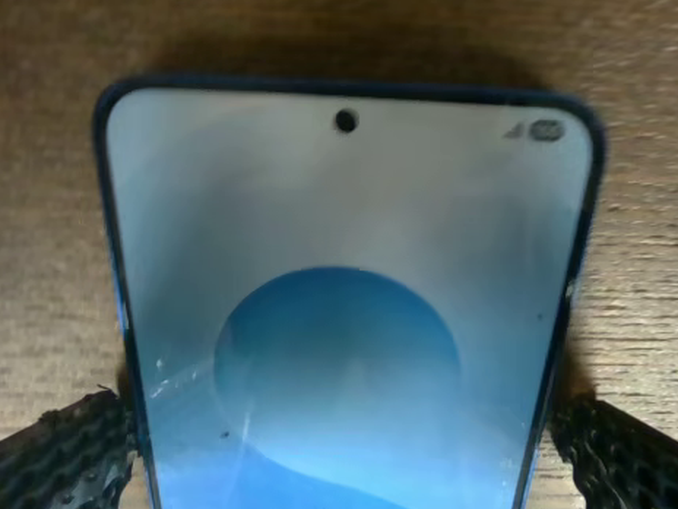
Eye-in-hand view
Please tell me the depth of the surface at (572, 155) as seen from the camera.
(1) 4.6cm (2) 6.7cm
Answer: (2) 6.7cm
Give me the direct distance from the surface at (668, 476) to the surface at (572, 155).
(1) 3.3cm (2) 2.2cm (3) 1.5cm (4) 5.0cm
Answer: (4) 5.0cm
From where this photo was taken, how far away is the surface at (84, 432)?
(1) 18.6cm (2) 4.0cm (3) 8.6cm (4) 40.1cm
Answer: (3) 8.6cm
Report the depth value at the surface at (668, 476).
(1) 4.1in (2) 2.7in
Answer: (2) 2.7in
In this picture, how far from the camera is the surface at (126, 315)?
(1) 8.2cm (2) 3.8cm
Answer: (1) 8.2cm
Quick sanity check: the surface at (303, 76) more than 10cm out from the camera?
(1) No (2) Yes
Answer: (1) No
